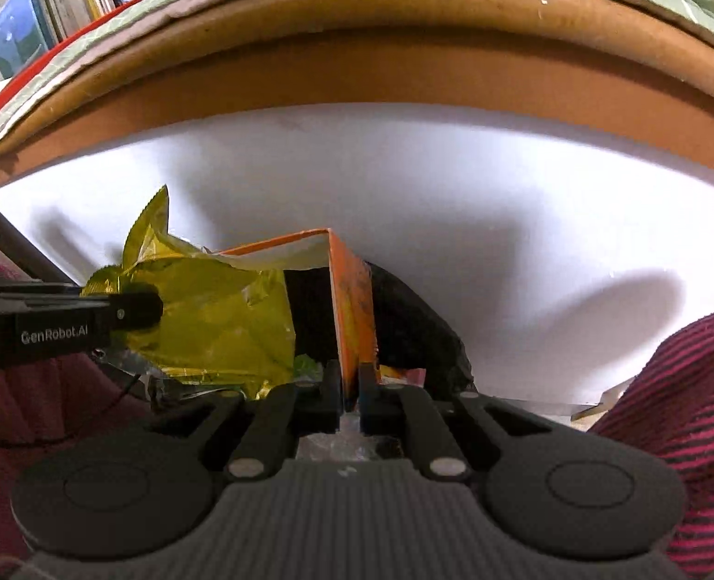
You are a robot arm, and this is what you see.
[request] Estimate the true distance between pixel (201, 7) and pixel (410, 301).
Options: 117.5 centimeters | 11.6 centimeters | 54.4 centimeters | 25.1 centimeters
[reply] 25.1 centimeters
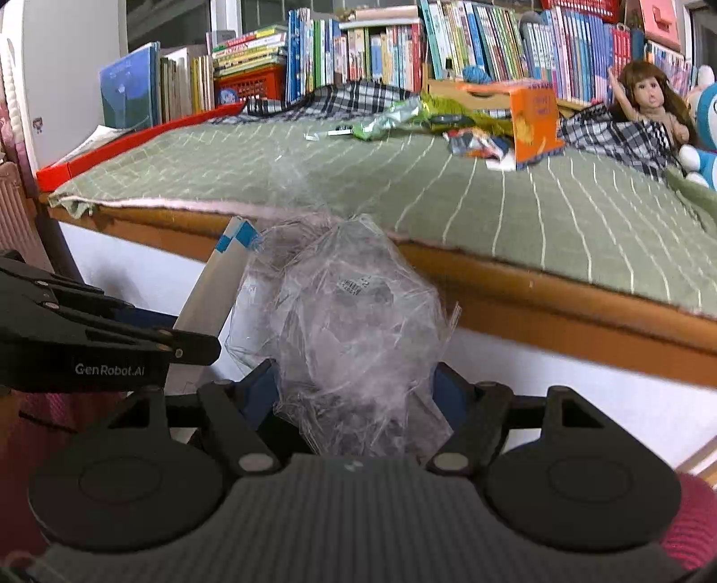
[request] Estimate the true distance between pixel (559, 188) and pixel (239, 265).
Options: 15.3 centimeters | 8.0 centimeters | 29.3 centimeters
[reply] 29.3 centimeters
